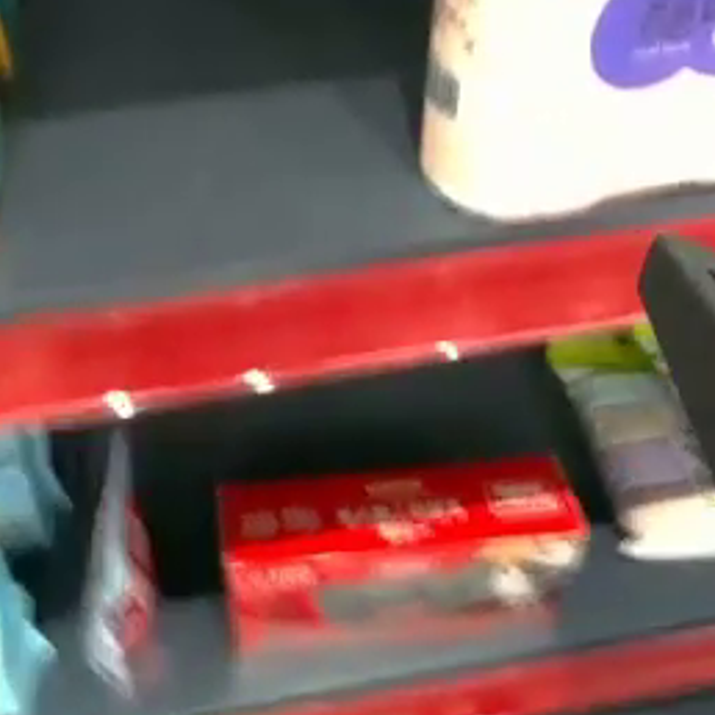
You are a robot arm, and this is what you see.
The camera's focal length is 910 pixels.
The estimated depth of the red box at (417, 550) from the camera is 0.599 m.
